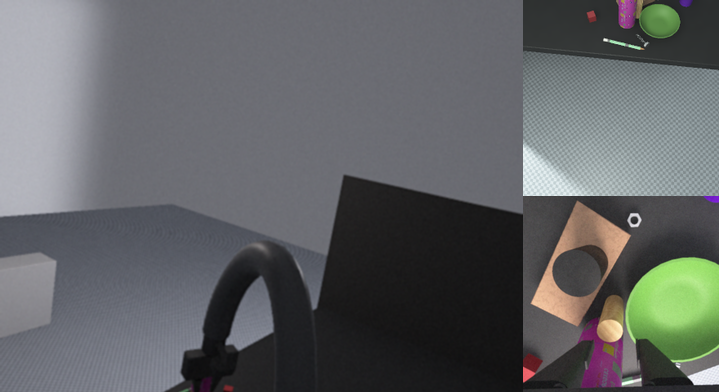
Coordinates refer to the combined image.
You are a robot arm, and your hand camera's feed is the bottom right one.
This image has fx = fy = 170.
### Which one is farther, camera-wise: the can located at (602, 359) or the bowl located at (684, 308)?
The bowl.

### Tell me the distance from the camera to the box located at (573, 237). No need to be exact.
17 cm.

### Say the depth of the cylinder located at (611, 319). No need to be exact.
15 cm.

### The nut located at (638, 218) and the cube located at (527, 368): how much farther off is the second one? No need to be exact.
5 cm.

